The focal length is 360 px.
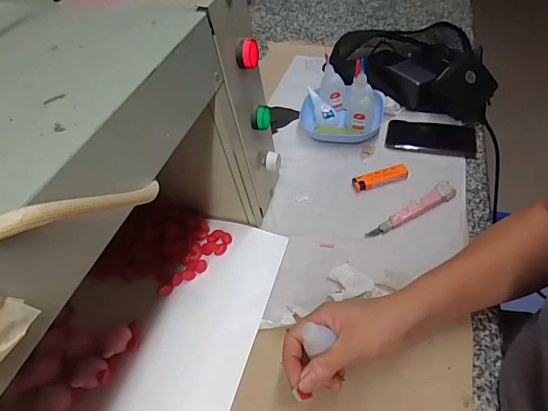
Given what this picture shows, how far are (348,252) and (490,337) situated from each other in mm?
182

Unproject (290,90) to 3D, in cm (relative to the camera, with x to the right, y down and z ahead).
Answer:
(3.5, -23.1, 71.9)

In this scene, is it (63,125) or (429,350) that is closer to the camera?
(63,125)

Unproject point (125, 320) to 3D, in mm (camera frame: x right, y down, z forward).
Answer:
(-160, 127, 411)

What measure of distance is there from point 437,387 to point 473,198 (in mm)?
262

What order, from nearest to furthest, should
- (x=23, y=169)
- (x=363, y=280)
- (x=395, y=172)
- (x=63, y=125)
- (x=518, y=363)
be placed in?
(x=23, y=169) < (x=63, y=125) < (x=518, y=363) < (x=363, y=280) < (x=395, y=172)

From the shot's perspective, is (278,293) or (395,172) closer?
(278,293)

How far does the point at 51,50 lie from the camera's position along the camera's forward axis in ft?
0.929

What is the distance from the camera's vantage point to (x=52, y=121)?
0.222m

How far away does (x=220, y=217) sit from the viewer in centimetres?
50.3

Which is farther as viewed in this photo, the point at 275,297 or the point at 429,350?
the point at 275,297

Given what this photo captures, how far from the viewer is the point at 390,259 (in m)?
0.438

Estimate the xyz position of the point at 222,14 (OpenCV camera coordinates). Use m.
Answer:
(-0.045, -0.174, 0.334)

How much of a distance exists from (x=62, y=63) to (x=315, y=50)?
0.633 meters

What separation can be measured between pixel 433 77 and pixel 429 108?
0.051 meters

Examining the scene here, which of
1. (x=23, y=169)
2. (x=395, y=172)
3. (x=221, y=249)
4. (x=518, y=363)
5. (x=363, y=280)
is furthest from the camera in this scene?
(x=395, y=172)

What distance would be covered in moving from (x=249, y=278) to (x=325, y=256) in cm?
9.9

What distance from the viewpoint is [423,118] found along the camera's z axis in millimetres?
594

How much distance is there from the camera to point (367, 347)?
0.317 m

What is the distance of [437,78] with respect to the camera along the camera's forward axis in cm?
56.9

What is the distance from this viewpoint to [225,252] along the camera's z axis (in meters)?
0.462

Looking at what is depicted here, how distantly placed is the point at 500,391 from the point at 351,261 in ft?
0.656

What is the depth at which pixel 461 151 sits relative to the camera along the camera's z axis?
1.741 ft
